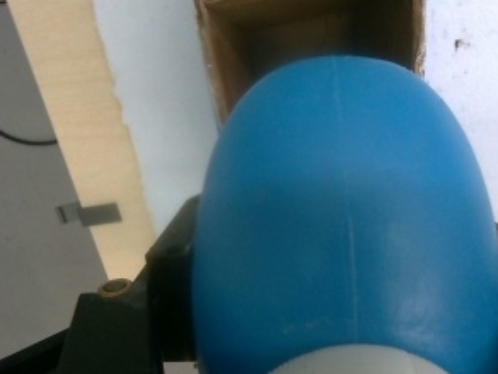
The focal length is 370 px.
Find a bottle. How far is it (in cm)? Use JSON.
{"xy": [345, 231], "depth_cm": 6.6}
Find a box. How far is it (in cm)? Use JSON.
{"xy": [302, 35], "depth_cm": 31.1}
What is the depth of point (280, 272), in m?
0.065
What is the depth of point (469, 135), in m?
0.341
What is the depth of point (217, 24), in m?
0.184
